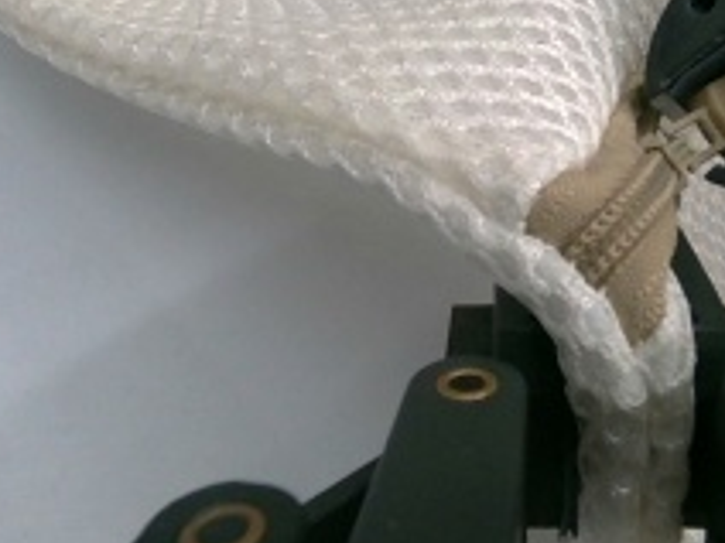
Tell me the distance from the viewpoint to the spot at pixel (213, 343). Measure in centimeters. 11.7
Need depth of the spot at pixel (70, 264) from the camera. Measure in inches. 4.6
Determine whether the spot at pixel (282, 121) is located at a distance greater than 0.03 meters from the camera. Yes.
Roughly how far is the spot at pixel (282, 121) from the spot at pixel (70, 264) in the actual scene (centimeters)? 5.6
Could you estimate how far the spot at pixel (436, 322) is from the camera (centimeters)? 12.7
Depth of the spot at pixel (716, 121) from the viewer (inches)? 3.0
